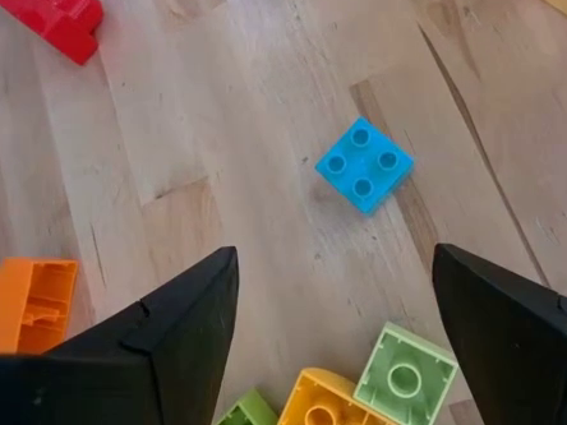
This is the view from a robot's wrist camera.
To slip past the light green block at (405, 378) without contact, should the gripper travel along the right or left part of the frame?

left

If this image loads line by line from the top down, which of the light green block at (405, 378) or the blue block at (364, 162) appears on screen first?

the blue block

